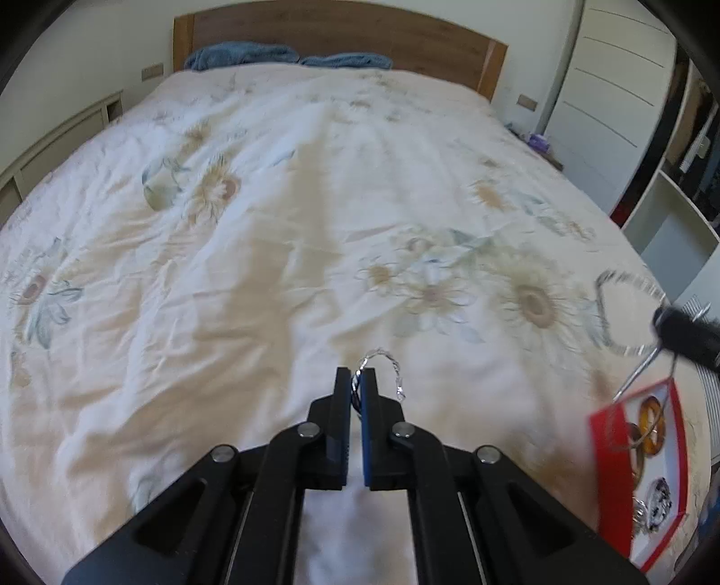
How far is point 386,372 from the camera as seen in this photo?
172mm

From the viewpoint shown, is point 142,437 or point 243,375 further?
point 243,375

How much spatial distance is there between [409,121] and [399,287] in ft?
1.77

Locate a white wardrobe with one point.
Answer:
(617,104)

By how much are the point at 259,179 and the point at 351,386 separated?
0.758ft

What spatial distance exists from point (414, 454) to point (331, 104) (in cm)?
71.2

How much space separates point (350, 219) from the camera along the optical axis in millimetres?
256

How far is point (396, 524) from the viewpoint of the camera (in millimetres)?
116

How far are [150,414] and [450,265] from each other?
24.2cm

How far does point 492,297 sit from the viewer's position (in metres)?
0.21

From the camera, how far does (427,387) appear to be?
171 mm

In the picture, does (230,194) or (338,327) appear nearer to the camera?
(338,327)

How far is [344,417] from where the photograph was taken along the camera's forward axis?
86 millimetres

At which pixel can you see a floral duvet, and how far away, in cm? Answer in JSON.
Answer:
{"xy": [279, 234], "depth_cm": 20.4}

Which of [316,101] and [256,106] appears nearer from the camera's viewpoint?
[256,106]

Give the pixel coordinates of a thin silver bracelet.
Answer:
(388, 365)

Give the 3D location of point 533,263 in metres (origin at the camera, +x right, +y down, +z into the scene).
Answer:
(0.196, -0.045, 0.260)

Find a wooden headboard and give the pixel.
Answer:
[341,32]

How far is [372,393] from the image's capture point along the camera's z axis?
10.0 centimetres

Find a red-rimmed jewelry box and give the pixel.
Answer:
(641, 468)

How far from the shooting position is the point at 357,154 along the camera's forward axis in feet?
1.14

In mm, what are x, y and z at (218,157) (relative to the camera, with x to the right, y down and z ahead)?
(-191, -202, 311)
